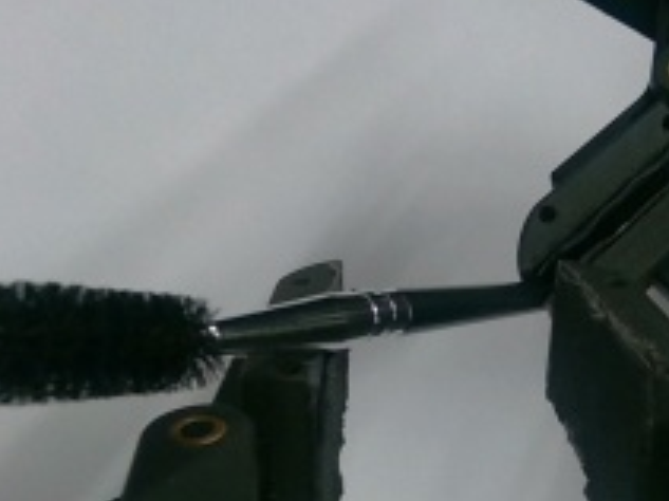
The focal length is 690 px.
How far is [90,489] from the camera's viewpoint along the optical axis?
197mm

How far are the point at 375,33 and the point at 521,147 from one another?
101 mm

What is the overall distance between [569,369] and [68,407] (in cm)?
16.4

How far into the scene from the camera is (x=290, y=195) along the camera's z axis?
0.287m

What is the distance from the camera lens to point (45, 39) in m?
0.302

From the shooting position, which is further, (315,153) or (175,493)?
(315,153)

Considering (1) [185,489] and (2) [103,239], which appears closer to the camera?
(1) [185,489]

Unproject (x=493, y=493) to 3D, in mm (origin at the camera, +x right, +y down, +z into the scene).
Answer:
(55, 83, 230)

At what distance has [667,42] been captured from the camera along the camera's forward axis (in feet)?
0.437

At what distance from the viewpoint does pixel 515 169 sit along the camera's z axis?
0.341 m

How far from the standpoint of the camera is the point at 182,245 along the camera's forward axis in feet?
0.841

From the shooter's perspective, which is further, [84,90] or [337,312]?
[84,90]

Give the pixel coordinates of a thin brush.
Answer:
(33, 340)

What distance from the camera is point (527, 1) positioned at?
1.489 feet

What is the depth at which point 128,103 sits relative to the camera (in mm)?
294

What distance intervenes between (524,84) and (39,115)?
0.254 meters

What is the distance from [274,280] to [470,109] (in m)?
0.164

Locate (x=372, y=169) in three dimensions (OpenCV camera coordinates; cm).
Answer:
(1.8, -3.6, 31.1)
